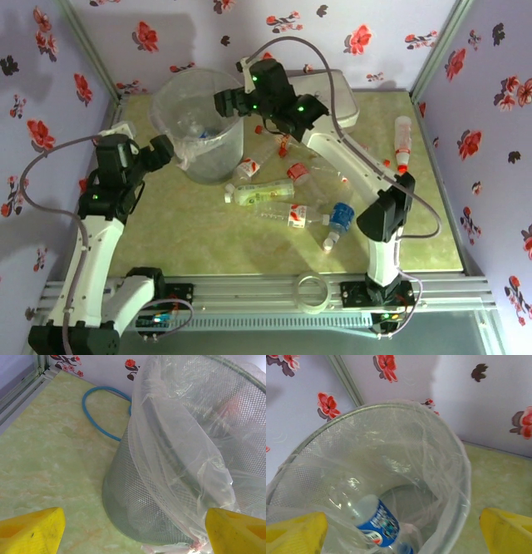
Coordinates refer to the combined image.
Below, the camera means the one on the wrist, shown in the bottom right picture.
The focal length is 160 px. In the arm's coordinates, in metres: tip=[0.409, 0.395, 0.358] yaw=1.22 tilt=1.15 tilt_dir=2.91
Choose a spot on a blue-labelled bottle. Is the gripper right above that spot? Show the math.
Blue-labelled bottle: at (379, 524)
Going straight down, the gripper lands at: (424, 545)
Gap right in the image ≈ -0.085 m
Gap up in the image ≈ 0.055 m
Image right, in the arm's axes = (cos(yaw), sin(yaw)) = (cos(1.22), sin(1.22)) = (0.344, 0.939)
Image up, in the arm's axes = (-sin(yaw), cos(yaw)) = (-0.939, 0.344)
Move = gap right × image right + gap up × image up = -0.085 × (0.344, 0.939) + 0.055 × (-0.939, 0.344) = (-0.081, -0.061) m
Goal = tip + move = (0.409, 0.395) + (-0.081, -0.061) = (0.328, 0.334) m
Distance to move = √((-0.081)² + (-0.061)²) = 0.101 m
Lined up (within 0.02 m)? 0.101 ≥ 0.02, so no
